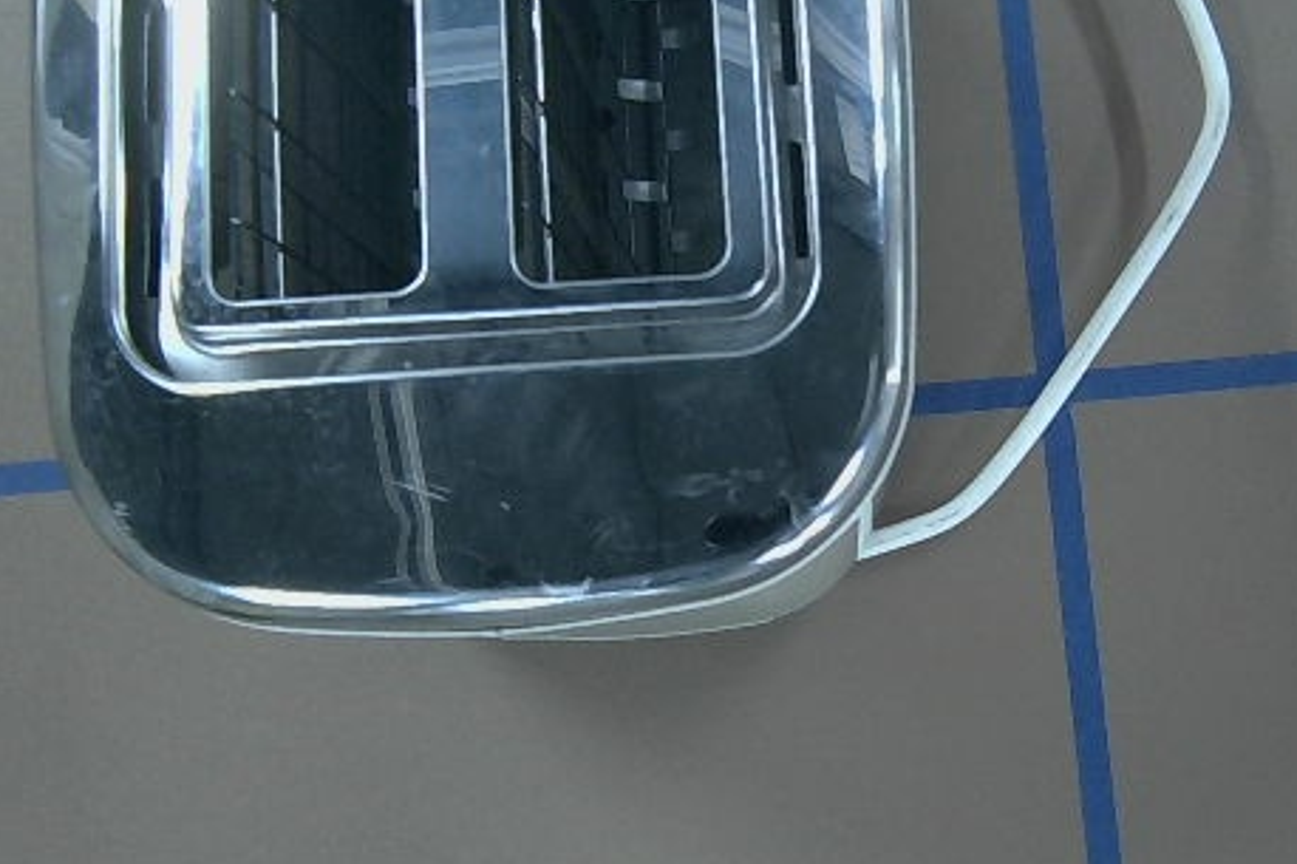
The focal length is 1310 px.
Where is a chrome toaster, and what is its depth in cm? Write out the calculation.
Location: (471, 202)
Opposite edges: (38, 236), (913, 236)
Span in pixels = 913 − 38 = 875 px
Real span ≈ 15.2 cm
Distance = focal length × real span / span in pixels = 1310 × 15.2 / 875 = 22.8 cm
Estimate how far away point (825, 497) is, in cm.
22.2
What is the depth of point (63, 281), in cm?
22.6
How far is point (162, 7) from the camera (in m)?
0.235
